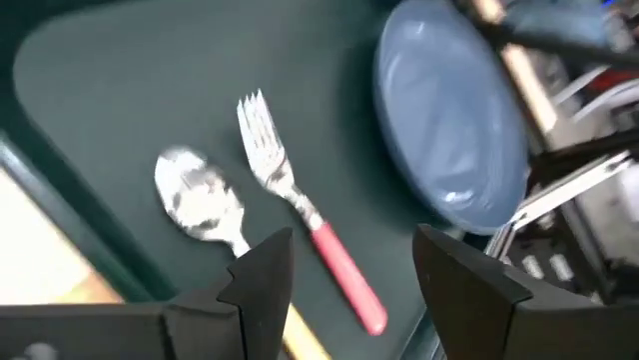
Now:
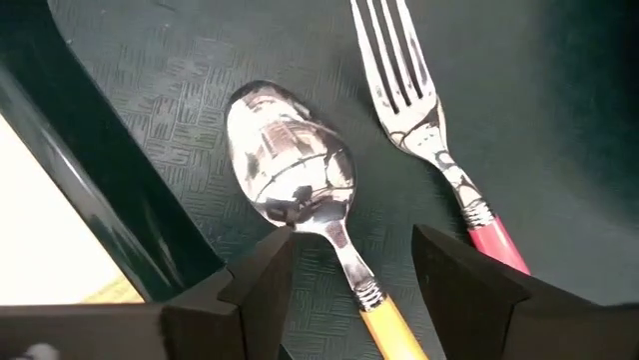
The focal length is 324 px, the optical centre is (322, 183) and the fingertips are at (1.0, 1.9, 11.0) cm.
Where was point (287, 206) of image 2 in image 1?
[201, 223]
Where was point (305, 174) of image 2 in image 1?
[213, 201]
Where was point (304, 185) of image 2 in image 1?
[212, 208]
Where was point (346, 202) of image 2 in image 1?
[238, 220]
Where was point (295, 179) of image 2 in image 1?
[206, 204]
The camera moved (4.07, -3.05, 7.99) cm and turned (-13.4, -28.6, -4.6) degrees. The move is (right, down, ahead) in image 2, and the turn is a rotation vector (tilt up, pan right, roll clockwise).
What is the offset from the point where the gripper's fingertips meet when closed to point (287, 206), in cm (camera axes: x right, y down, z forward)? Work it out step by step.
Match in image 1: (201, 223)
Lens distortion: small
Without the rotation = (201, 223) rotated by (13.4, 28.6, 4.6) degrees = (369, 142)
Parallax in x = 369 − 287 = 82 px
Pixels from centre = 369 − 322 = 47 px
Depth = (focal length × move right − pixels from centre × move ahead) ÷ parallax = (324 × 4.07 − 47 × 7.99) ÷ 82 = (1318.68 − 375.53) ÷ 82 = 943.15 ÷ 82 = 11.5 cm
Right of the camera = (x − centre x) × depth ÷ focal length = (287 − 322) × 11.5 ÷ 324 = -1.2 cm
Down from the camera = (y − centre y) × depth ÷ focal length = (206 − 183) × 11.5 ÷ 324 = 0.8 cm
Offset = (right, down, depth) − fingertips = (-1.2, 0.8, 11.5) − (1.0, 1.9, 11.0) = (-2.2, -1.1, 0.5) cm
Would closing now pinch that exact spot? maybe
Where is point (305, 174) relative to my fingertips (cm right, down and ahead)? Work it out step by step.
Match in image 1: (213, 201)
Lens distortion: small
Without the rotation = (213, 201) rotated by (13.4, 28.6, 4.6) degrees = (381, 122)
Parallax in x = 381 − 305 = 76 px
Pixels from centre = 381 − 322 = 59 px
Depth = (focal length × move right − pixels from centre × move ahead) ÷ parallax = (324 × 4.07 − 59 × 7.99) ÷ 76 = (1318.68 − 471.41) ÷ 76 = 847.27 ÷ 76 = 11.1 cm
Right of the camera = (x − centre x) × depth ÷ focal length = (305 − 322) × 11.1 ÷ 324 = -0.6 cm
Down from the camera = (y − centre y) × depth ÷ focal length = (174 − 183) × 11.1 ÷ 324 = -0.3 cm
Offset = (right, down, depth) − fingertips = (-0.6, -0.3, 11.1) − (1.0, 1.9, 11.0) = (-1.6, -2.2, 0.1) cm
Would closing now pinch that exact spot? no
